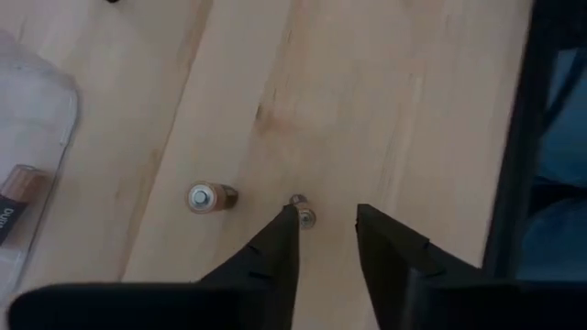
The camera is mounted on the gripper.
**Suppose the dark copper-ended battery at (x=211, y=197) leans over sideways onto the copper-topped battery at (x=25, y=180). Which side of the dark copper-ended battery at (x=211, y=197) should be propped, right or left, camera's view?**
Left

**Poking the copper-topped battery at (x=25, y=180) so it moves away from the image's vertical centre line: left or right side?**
Right

